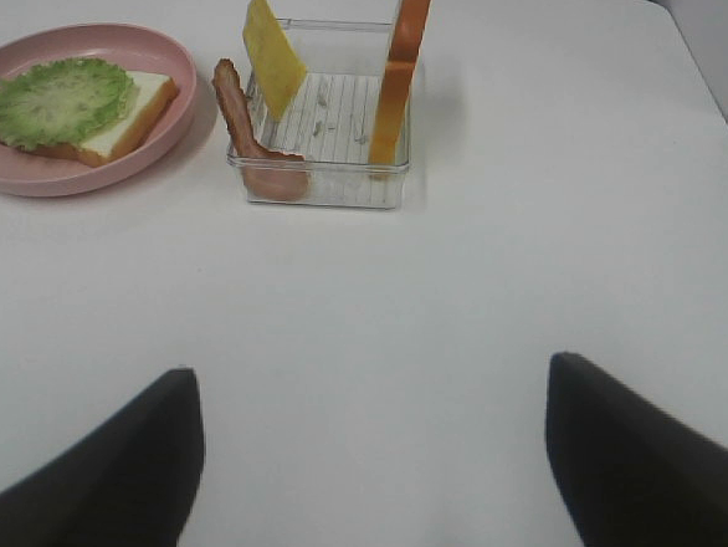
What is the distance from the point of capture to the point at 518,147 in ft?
1.697

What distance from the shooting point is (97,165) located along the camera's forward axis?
1.592 feet

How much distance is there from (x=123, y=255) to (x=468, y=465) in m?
0.275

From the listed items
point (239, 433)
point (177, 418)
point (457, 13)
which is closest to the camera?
point (177, 418)

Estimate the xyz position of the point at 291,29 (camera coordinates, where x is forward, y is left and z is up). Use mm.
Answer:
(552, 65, 220)

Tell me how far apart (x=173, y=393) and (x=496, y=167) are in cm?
43.6

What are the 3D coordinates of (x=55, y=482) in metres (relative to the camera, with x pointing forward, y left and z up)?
(0.080, 0.039, -0.026)

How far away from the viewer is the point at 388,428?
368 mm

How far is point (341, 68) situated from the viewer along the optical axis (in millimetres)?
577

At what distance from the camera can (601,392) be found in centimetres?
10.1

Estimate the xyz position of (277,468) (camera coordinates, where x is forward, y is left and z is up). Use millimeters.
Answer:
(355, 48, -108)

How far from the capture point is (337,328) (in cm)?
41.0

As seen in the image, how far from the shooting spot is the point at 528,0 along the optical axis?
655mm

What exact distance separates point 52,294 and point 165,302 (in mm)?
77

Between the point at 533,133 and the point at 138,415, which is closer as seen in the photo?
the point at 138,415

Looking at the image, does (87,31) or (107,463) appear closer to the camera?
(107,463)

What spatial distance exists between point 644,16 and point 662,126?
17.6cm

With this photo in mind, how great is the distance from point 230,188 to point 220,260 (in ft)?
0.239

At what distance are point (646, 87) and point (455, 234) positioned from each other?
26.1cm

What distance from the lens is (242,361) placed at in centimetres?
39.5

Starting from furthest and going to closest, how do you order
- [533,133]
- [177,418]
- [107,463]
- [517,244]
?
[533,133], [517,244], [177,418], [107,463]

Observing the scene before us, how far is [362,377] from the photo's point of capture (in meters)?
0.388

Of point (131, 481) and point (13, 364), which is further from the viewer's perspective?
point (13, 364)
